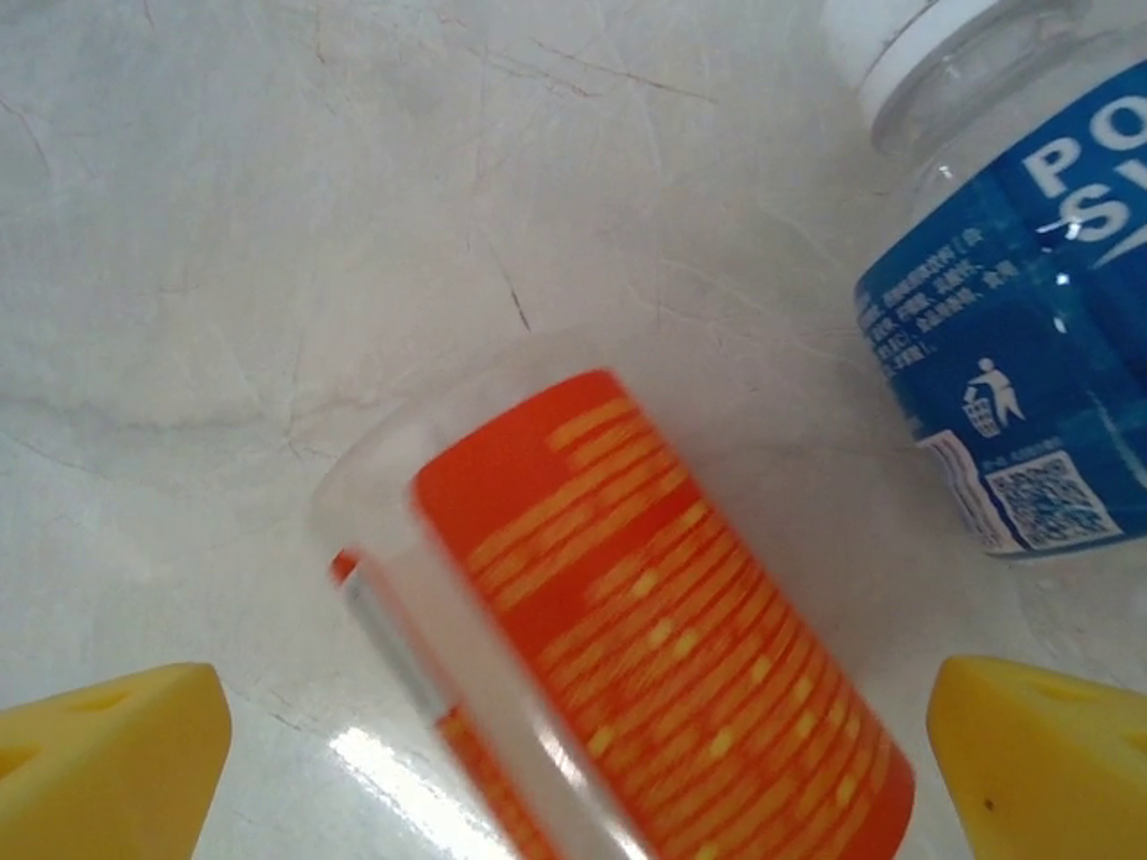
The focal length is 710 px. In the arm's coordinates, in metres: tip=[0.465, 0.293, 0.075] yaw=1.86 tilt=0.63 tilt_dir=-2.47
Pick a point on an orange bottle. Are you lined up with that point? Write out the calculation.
Orange bottle: at (655, 647)
Spot straight below the gripper: (576, 697)
Gap right in the picture: about 0.011 m
Gap up in the picture: about 0.007 m
Picture right, in the arm's axes = (cos(yaw), sin(yaw)) = (cos(1.86), sin(1.86)) = (-0.285, 0.958)
Picture up, in the arm's axes = (-sin(yaw), cos(yaw)) = (-0.958, -0.285)
Move = gap right * picture right + gap up * picture up = 0.011 * (-0.285, 0.958) + 0.007 * (-0.958, -0.285) = (-0.010, 0.009) m
Target = tip + move = (0.465, 0.293) + (-0.010, 0.009) = (0.455, 0.302) m
Length of the move = sqrt((-0.010)^2 + 0.009^2) = 0.013 m
Lined up (within 0.02 m)? 0.013 < 0.02, so yes
